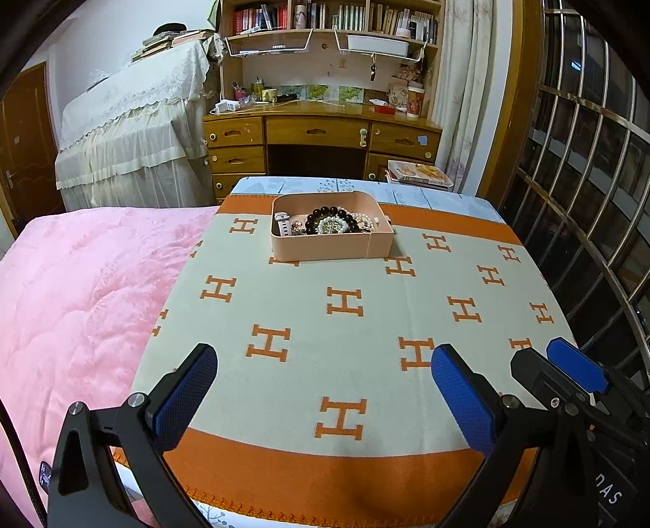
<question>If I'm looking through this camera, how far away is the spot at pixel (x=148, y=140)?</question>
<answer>1008 mm.</answer>
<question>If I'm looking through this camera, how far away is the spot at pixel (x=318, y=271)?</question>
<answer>365 mm.</answer>
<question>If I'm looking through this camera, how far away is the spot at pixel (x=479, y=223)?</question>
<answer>490 mm.</answer>
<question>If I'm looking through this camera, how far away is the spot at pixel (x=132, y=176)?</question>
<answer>1132 mm.</answer>
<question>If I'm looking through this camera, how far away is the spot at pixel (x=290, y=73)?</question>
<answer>1281 mm.</answer>
